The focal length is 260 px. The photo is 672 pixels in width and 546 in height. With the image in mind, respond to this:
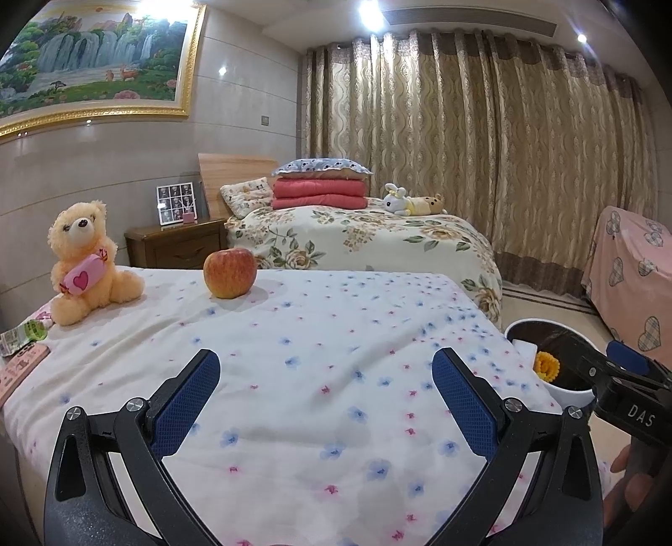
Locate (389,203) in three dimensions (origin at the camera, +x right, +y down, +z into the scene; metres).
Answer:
(0.365, -0.407, 1.380)

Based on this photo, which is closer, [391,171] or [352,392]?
[352,392]

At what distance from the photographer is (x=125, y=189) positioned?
113.1cm

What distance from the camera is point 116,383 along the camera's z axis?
191mm

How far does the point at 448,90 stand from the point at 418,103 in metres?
0.300

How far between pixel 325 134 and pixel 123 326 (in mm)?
2398

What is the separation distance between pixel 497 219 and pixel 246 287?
6.429 feet

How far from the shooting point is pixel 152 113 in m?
1.091

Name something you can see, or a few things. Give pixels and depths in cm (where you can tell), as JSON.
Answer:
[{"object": "flower-print white sheet", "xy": [318, 336], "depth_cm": 30.4}, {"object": "red-yellow apple", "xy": [230, 272], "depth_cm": 37.8}, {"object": "green-and-white crumpled wrapper", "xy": [25, 333]}, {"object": "seated peach plush teddy bear", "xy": [85, 262]}]

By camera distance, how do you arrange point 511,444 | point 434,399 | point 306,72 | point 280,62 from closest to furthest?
point 511,444 < point 434,399 < point 280,62 < point 306,72

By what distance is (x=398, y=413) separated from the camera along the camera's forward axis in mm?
186

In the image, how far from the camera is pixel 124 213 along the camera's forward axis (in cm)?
116.3

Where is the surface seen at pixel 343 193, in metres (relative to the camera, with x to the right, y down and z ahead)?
(0.116, -0.480, 1.457)

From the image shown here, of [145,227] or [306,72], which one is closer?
[145,227]

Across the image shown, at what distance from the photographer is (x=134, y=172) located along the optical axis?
3.783ft

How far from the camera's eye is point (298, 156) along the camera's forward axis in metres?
2.408

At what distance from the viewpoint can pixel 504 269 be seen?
1705mm

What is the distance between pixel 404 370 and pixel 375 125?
2.212 metres
